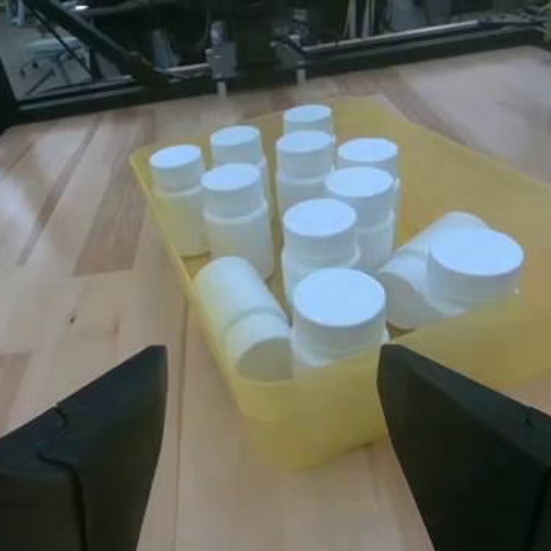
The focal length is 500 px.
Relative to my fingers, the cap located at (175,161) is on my left.
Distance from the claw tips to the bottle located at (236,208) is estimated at 7.4 in.
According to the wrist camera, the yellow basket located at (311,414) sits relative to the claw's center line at 2.4 in down.
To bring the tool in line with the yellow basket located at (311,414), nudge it right.
